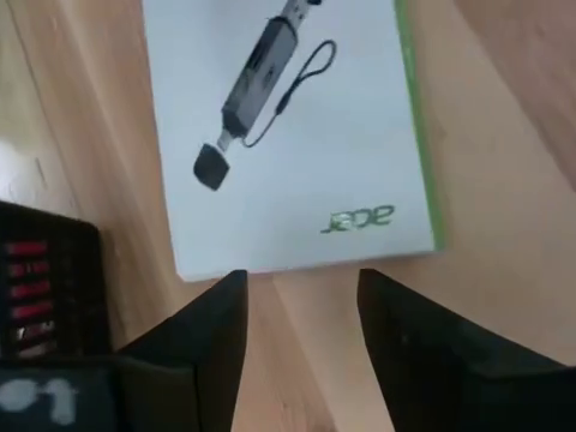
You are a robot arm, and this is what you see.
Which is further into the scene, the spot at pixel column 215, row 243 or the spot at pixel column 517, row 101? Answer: the spot at pixel column 215, row 243
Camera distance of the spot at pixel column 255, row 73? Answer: about 132 mm
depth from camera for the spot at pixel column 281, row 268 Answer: about 128 mm
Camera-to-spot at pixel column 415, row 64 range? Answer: about 116 mm
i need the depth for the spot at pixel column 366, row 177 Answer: about 117 mm
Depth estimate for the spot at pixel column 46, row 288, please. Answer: about 136 mm
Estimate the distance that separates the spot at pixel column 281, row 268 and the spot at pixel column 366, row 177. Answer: about 40 mm
